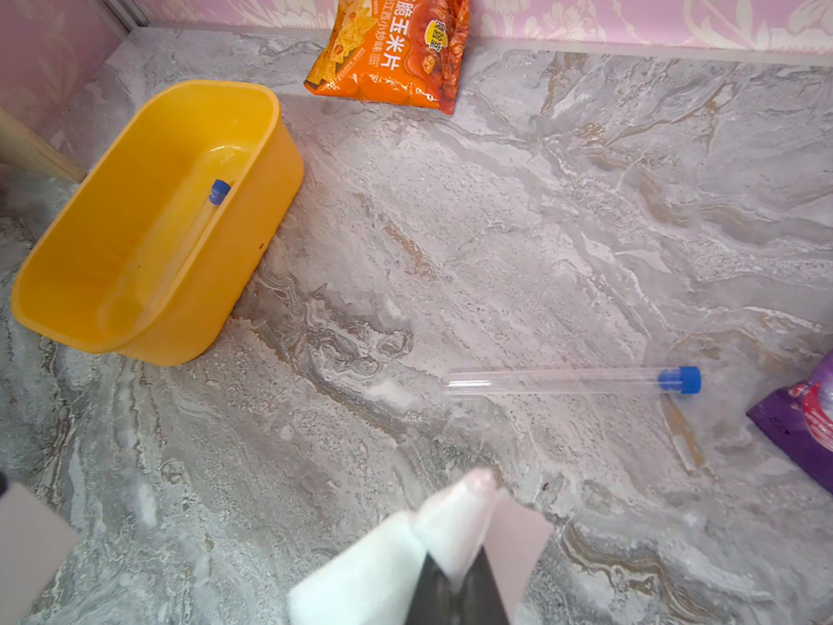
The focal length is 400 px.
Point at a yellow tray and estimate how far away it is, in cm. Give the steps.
Location: (127, 283)
Endpoints: (88, 174), (254, 267)
Size in the image = √((254 - 88)² + (267 - 174)²) = 190 px
Actual size ≈ 16.6 cm
Distance = focal length · actual size / size in the image = 400 · 16.6 / 190 = 34.9 cm
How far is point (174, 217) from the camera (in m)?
0.406
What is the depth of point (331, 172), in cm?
38.9
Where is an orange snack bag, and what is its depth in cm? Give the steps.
Location: (391, 58)
Endpoints: (332, 33), (462, 53)
Size in the image = √((462 - 332)² + (53 - 33)²) = 132 px
Actual size ≈ 12.7 cm
Distance = focal length · actual size / size in the image = 400 · 12.7 / 132 = 38.5 cm
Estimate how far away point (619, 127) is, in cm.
33.8
